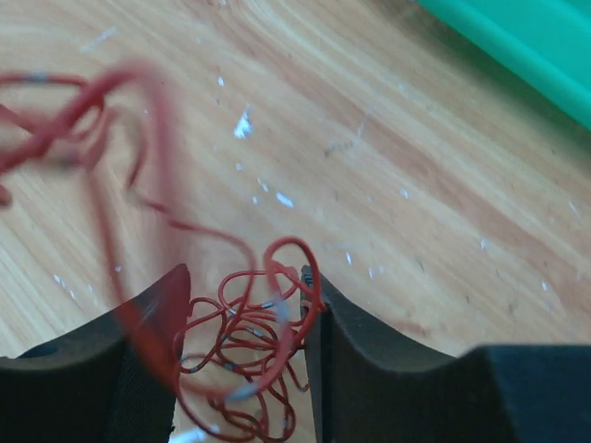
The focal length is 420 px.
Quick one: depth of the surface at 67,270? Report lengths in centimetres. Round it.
17
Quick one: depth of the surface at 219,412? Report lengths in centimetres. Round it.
16
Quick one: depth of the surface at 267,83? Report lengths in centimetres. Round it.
21
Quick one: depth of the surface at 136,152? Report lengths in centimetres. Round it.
19
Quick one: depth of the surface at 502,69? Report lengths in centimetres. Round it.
22
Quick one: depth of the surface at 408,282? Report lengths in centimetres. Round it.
18
